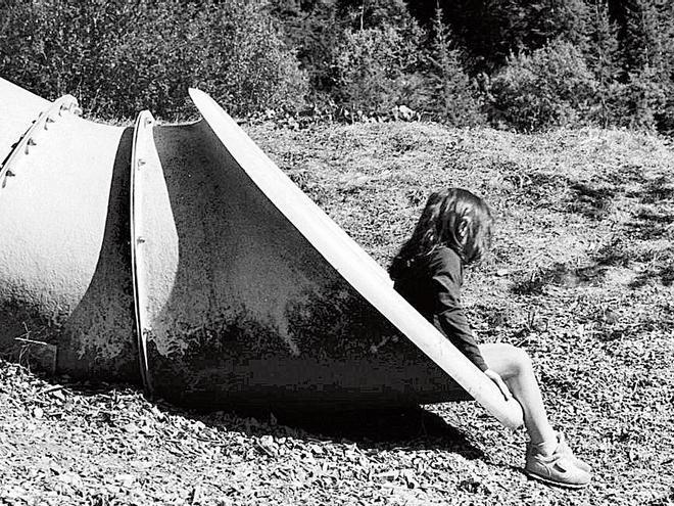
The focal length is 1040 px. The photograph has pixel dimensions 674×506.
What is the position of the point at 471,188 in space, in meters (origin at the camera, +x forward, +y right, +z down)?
(8.67, 1.12, -0.54)

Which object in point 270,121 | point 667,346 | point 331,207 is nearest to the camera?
point 667,346

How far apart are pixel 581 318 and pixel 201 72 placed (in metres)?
33.8

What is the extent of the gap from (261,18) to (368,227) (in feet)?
126

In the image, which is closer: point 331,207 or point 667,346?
point 667,346

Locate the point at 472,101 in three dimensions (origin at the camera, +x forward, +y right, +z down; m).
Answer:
(52.16, 6.79, -7.58)

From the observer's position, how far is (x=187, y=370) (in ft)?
14.3

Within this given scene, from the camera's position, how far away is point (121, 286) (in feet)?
14.3

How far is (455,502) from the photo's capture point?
4087 millimetres

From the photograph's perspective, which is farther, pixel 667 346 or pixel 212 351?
pixel 667 346

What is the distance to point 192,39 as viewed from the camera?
40265mm

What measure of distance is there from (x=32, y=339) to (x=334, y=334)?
1.26 m

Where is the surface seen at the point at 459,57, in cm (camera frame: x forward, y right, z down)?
(6302, 739, -1182)

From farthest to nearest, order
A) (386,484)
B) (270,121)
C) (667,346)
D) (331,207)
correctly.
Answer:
(270,121), (331,207), (667,346), (386,484)

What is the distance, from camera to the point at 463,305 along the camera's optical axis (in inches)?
264

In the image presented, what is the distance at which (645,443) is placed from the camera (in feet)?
16.4

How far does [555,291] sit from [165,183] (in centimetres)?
333

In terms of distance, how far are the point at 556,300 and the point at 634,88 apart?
44.3 metres

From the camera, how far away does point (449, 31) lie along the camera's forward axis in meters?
67.4

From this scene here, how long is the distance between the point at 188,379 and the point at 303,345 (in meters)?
0.51

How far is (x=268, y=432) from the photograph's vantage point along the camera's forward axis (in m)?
4.37

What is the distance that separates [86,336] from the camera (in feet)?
14.3

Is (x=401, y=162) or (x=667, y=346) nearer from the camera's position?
(x=667, y=346)
